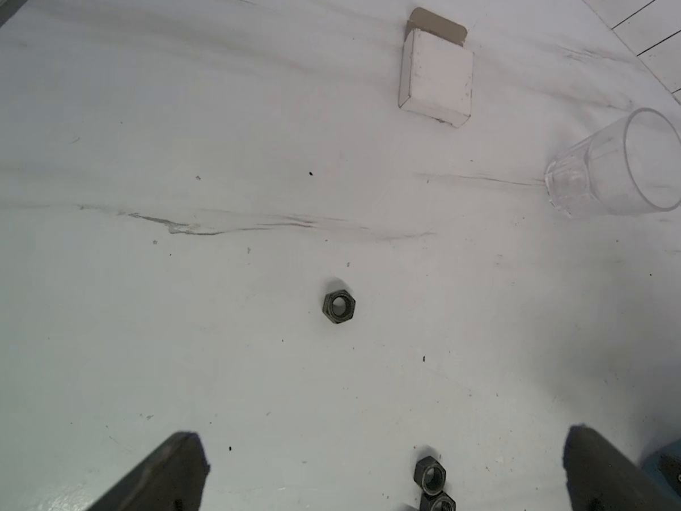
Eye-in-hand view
Query: How far from the camera would you say pixel (329,435) is? In meters, please. Round it.
Result: 0.28 m
Query: How far from the camera would you say pixel (158,283) is? In meters, please. Round it.
Result: 0.25 m
Query: How far from the camera would you say pixel (148,472) is? In meters, please. Round it.
Result: 0.08 m
Query: How far from the camera would you say pixel (226,467) is? In meters, please. Round it.
Result: 0.25 m
